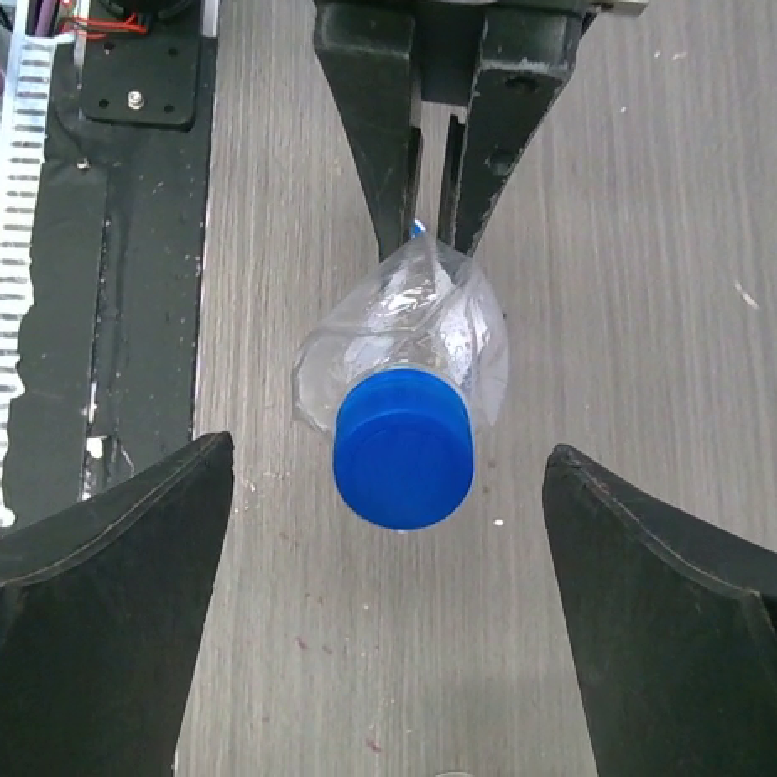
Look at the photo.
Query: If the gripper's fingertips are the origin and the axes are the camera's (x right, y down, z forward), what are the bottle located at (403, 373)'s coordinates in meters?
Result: (0.004, -0.018, -0.009)
